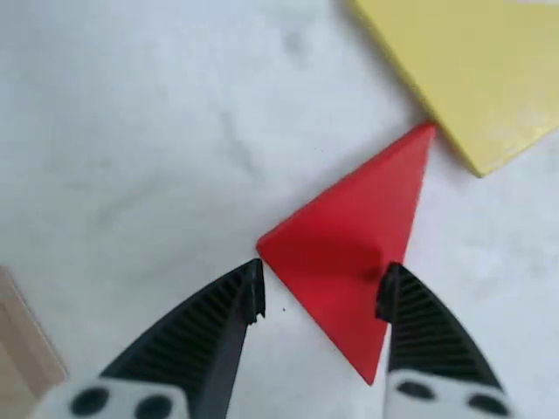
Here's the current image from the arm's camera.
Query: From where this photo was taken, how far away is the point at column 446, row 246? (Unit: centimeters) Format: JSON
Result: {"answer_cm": 13.4}
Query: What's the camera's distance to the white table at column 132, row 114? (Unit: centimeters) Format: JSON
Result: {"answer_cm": 13.2}
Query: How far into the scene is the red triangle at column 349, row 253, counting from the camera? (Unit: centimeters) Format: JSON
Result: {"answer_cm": 12.9}
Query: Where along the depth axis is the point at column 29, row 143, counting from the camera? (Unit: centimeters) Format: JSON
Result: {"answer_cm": 14.2}
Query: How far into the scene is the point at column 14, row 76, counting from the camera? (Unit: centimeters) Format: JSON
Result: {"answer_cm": 13.5}
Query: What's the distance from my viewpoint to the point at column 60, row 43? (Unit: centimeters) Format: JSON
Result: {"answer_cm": 12.8}
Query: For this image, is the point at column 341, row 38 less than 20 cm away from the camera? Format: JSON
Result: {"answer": true}
